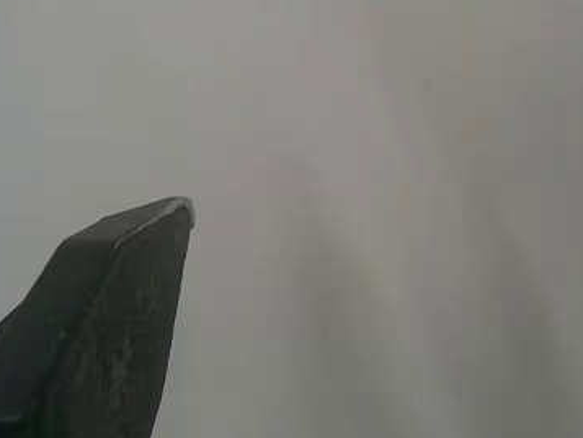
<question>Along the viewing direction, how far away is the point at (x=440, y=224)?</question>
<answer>147mm</answer>
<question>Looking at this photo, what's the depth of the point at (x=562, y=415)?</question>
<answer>127mm</answer>
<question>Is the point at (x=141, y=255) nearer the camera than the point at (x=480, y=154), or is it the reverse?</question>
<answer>The point at (x=141, y=255)</answer>
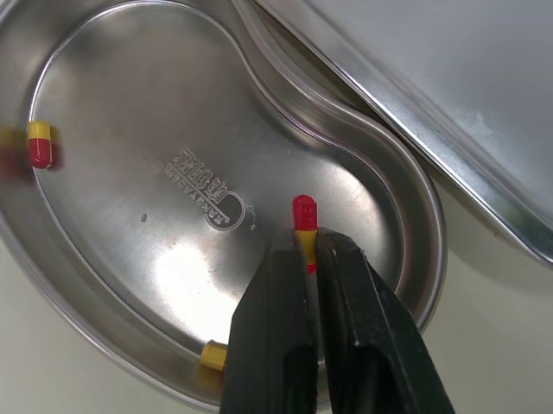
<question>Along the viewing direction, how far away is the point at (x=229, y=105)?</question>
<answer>141mm</answer>
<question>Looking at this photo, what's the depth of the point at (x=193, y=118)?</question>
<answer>141mm</answer>
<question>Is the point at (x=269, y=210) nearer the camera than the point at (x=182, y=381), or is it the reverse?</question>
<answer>The point at (x=182, y=381)</answer>
